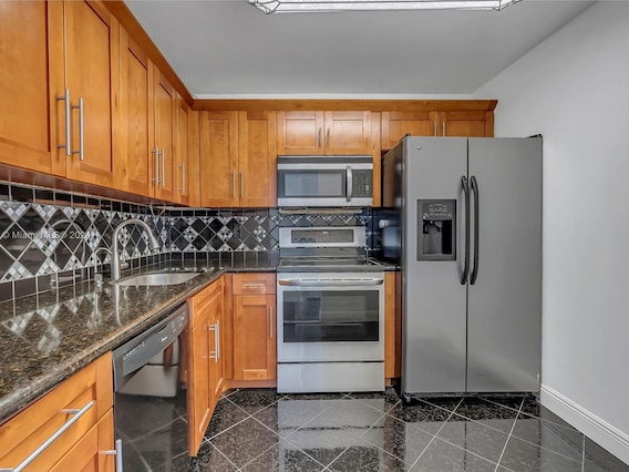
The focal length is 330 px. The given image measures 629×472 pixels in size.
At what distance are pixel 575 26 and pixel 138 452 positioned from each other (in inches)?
116

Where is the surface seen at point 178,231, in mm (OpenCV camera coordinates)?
(-1234, -46, 2957)

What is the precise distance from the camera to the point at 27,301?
129cm

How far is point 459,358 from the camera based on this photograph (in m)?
2.27

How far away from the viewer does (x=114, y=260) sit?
1.75 metres

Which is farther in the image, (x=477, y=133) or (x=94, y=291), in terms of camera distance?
(x=477, y=133)

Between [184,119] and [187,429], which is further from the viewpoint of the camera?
[184,119]

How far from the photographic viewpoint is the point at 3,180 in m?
1.23

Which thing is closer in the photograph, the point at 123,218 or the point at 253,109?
the point at 123,218

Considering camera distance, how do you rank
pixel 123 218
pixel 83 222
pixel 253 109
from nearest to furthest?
pixel 83 222 < pixel 123 218 < pixel 253 109

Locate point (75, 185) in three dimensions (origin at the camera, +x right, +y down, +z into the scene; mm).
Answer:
(-1039, -219, 1401)

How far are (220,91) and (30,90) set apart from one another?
1.93 meters

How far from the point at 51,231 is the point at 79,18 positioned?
928 mm

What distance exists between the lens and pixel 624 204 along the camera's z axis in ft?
5.56

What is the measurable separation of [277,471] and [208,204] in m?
1.91

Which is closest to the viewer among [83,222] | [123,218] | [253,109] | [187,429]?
[187,429]

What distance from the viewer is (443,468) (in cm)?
164

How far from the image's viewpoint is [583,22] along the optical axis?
1.91 meters

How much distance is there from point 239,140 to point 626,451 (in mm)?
3006

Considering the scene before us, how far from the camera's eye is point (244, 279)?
2.36 m

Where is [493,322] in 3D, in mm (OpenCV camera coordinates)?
(1199, 584, 2266)

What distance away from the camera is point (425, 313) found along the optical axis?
2.26 meters

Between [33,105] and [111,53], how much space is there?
613 millimetres
